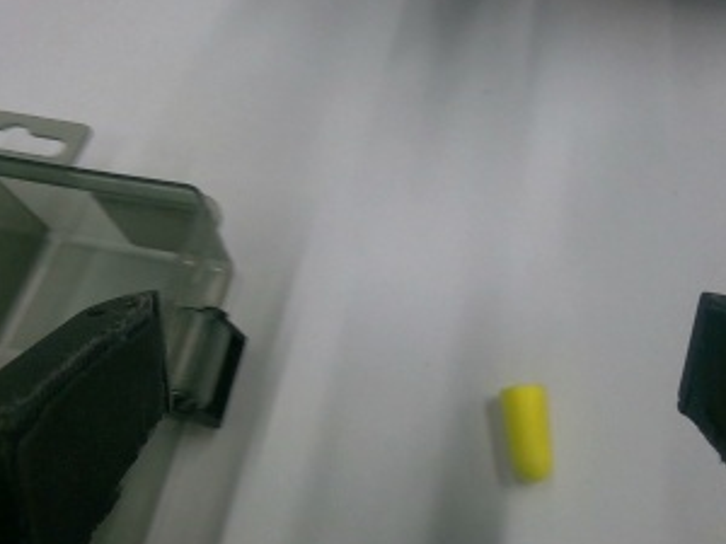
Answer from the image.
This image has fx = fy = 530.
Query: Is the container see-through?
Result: Yes, the container is see-through.
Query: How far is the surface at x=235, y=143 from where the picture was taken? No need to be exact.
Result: 194 mm
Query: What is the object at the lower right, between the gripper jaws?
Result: It is a small yellow cylinder that looks like a foam earplug.
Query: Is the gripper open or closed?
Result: The gripper is open, with its jaws set wide apart.
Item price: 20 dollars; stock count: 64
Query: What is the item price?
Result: 20 dollars
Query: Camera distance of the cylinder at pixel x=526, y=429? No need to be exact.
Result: 138 mm
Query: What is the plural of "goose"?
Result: The plural of "goose" is "geese".
